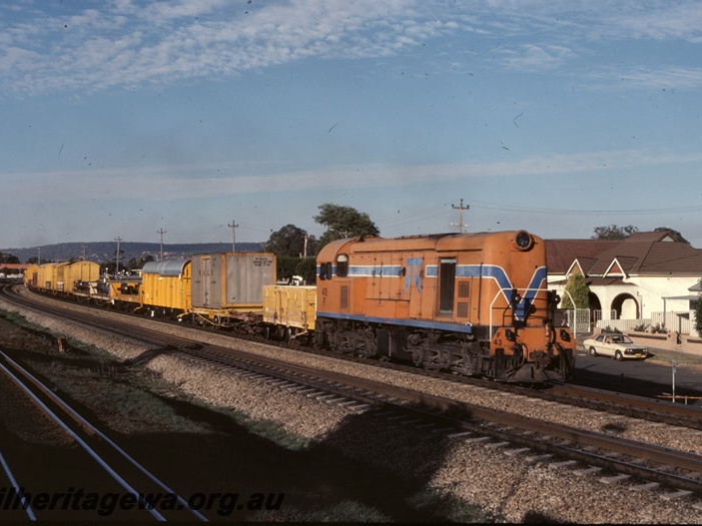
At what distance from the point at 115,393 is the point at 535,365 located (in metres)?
10.9

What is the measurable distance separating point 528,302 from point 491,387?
7.87ft

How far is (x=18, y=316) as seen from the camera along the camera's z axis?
5224 centimetres

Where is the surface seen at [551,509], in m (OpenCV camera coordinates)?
(2.63, 3.23, 9.39)

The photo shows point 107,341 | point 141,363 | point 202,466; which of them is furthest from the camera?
point 107,341

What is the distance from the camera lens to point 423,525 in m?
9.18

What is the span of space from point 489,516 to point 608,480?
1.80 meters

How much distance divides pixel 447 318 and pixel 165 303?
1139 inches

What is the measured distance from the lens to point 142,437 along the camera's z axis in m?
13.7

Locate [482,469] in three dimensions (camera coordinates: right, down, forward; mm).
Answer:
(2027, 3180, 11040)

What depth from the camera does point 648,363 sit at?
115 ft

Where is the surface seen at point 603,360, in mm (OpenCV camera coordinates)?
(12806, 4963, 36362)

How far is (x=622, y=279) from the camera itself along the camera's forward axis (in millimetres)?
51651

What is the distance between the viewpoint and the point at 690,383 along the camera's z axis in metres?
28.0

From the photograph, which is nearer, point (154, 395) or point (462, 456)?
point (462, 456)

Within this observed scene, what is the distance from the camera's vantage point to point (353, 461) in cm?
1298

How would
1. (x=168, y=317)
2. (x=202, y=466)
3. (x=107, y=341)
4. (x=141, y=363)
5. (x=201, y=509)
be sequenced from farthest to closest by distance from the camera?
(x=168, y=317)
(x=107, y=341)
(x=141, y=363)
(x=202, y=466)
(x=201, y=509)

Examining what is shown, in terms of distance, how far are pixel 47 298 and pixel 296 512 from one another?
71228 millimetres

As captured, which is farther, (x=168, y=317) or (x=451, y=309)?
(x=168, y=317)

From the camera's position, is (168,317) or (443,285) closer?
(443,285)

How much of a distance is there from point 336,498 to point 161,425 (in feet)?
19.6

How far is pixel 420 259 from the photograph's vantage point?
69.4 feet

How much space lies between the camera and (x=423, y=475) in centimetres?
1151
